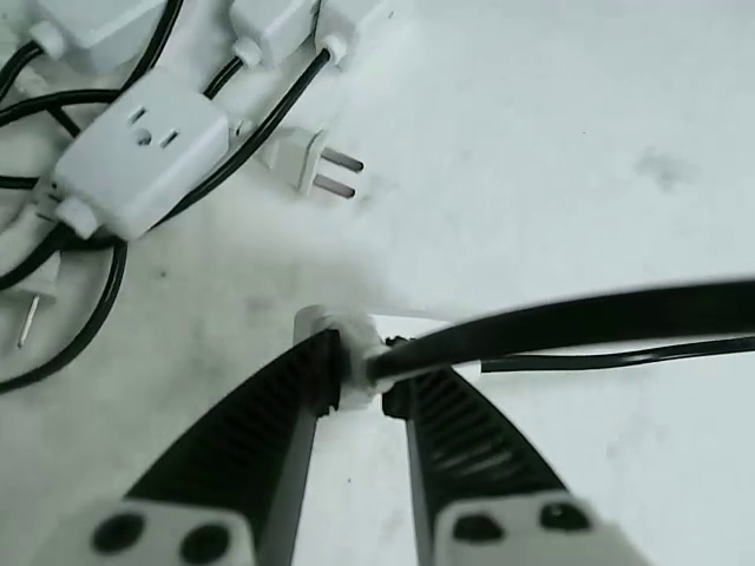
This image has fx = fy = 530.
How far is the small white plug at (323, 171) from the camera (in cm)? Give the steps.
Actual size ≈ 3.7 cm
Opposite edges: (277, 133), (353, 196)
Apparent size = √((353 − 277)² + (196 − 133)²) = 99 px
Distance = focal length × actual size / apparent size = 530 × 3.7 / 99 = 19.8 cm
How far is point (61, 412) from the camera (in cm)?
16.7
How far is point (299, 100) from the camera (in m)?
0.215
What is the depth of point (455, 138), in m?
0.229
